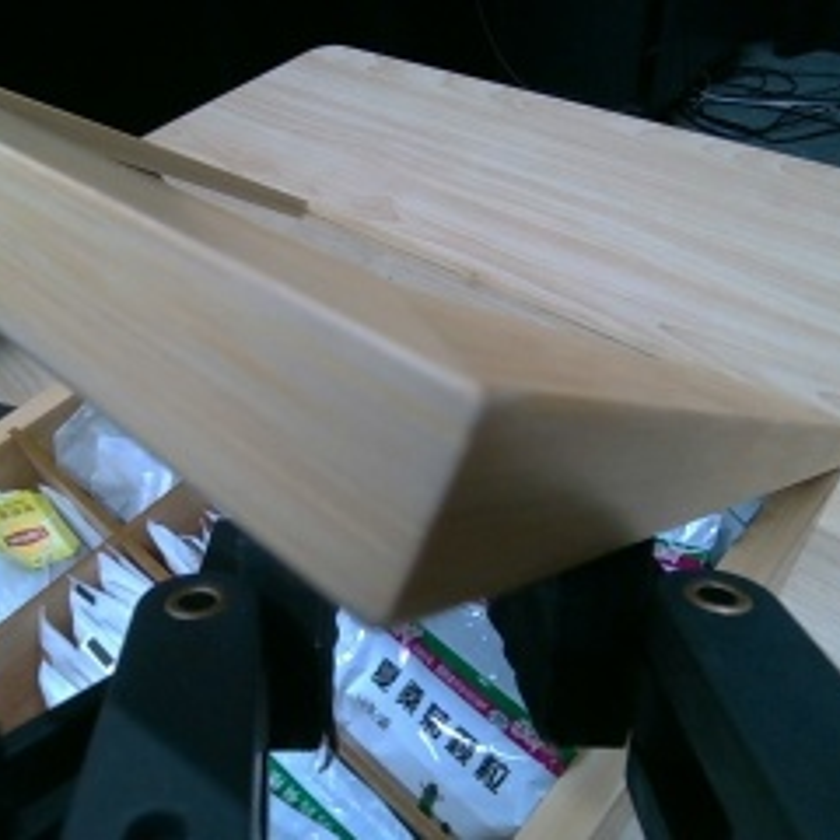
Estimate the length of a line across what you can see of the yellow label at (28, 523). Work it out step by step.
True span: about 2.3 cm
Edges: (0, 552), (47, 505)
Span in pixels = sqrt((47 - 0)^2 + (552 - 505)^2) = 66 px
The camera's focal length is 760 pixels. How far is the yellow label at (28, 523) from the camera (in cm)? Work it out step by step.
Distance = focal length * true span / span in pixels = 760 * 2.3 / 66 = 26.5 cm
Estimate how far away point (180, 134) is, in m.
0.589
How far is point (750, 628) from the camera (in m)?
0.067
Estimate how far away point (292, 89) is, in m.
0.619
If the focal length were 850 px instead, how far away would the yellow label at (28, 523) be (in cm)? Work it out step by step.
Distance = focal length * true span / span in pixels = 850 * 2.3 / 66 = 29.6 cm
